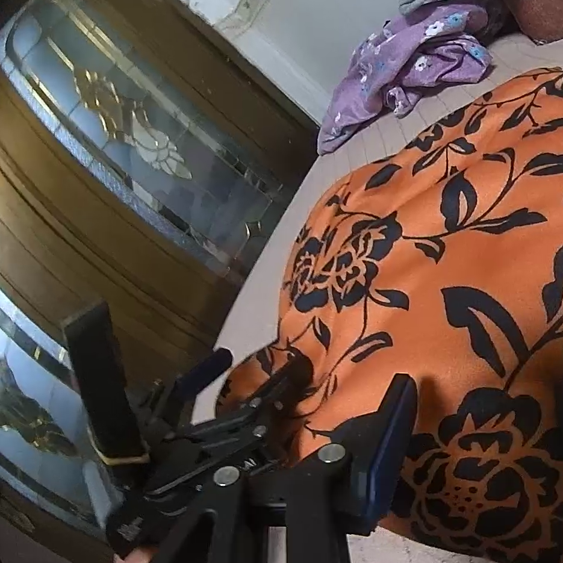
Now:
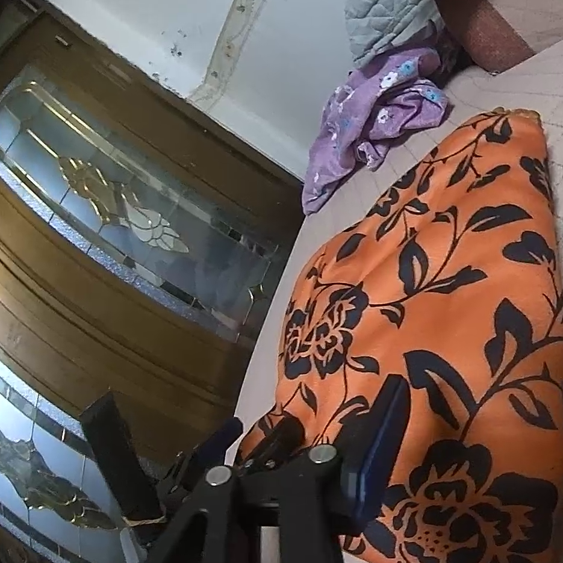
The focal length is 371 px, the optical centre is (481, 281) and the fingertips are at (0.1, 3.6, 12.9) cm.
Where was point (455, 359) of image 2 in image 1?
[506, 299]
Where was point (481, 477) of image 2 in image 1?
[529, 429]
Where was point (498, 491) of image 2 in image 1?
[547, 444]
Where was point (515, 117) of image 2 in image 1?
out of view
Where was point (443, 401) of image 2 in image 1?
[489, 343]
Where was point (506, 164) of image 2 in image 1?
out of view
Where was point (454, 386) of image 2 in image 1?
[503, 328]
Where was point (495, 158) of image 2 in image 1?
[555, 110]
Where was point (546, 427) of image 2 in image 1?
out of view
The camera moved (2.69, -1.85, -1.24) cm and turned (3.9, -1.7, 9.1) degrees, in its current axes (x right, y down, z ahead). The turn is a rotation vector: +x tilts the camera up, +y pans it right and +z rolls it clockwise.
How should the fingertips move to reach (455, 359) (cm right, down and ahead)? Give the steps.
Same point in image 1: (506, 299)
Lens distortion: small
Without the rotation = (506, 299) rotated by (-3.9, 1.7, -9.1) degrees = (522, 319)
Shift in x = 522 - 455 = 67 px
Pixels from centre = 522 - 481 = 41 px
Depth = (focal length * move right - pixels from centre * move ahead) / shift = (371 * 2.69 - 41 * (-1.24)) / 67 = (997.99 - (-50.84)) / 67 = 1048.83 / 67 = 15.7 cm
Right of the camera = (x - centre x) * depth / focal length = (455 - 481) * 15.7 / 371 = -1.1 cm
Down from the camera = (y - centre y) * depth / focal length = (359 - 281) * 15.7 / 371 = 3.3 cm
From the fingertips = (right, down, depth) - fingertips = (-1.1, 3.3, 15.7) - (0.1, 3.6, 12.9) = (-1.2, -0.3, 2.8) cm
Between the fingers? no
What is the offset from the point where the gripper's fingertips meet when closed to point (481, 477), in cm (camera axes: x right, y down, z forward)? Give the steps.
Same point in image 1: (529, 429)
Lens distortion: noticeable, but triangulation still works here
Without the rotation = (529, 429) rotated by (-3.9, 1.7, -9.1) degrees = (567, 449)
Shift in x = 567 - 481 = 86 px
Pixels from centre = 567 - 481 = 86 px
Depth = (focal length * move right - pixels from centre * move ahead) / shift = (371 * 2.69 - 86 * (-1.24)) / 86 = (997.99 - (-106.64)) / 86 = 1104.63 / 86 = 12.8 cm
Right of the camera ~ 0.0 cm
Down from the camera ~ 7.5 cm
From the fingertips = (right, down, depth) - fingertips = (0.0, 7.5, 12.8) - (0.1, 3.6, 12.9) = (-0.1, 3.9, -0.1) cm
Between the fingers? no
